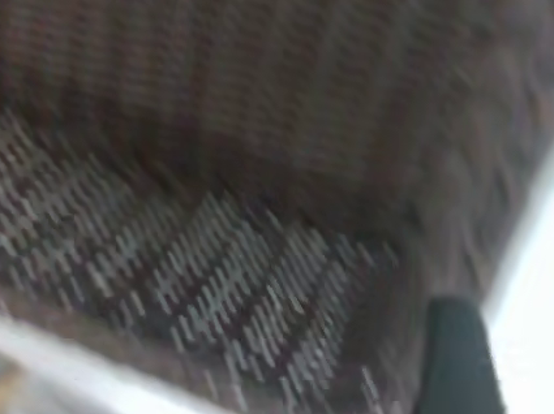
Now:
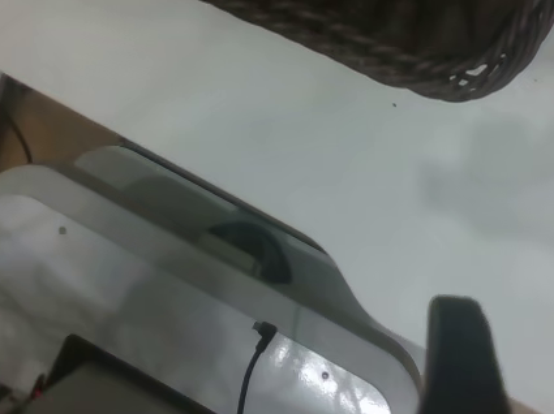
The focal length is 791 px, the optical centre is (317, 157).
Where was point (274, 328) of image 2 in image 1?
out of view
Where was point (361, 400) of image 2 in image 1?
out of view
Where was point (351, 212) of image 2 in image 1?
out of view
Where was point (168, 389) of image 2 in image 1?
out of view
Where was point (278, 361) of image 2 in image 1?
out of view
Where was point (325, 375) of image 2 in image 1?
out of view
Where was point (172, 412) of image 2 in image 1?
out of view
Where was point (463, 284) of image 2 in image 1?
out of view
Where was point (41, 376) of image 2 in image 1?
out of view
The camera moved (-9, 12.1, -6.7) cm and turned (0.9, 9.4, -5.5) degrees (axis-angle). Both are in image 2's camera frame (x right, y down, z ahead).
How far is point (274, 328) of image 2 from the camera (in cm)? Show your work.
Same point in image 1: out of view, so can't triangulate
Depth by eye ~ 62.4 cm
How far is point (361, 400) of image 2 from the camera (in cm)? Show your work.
Same point in image 1: out of view, so can't triangulate
Depth by eye ~ 76.4 cm
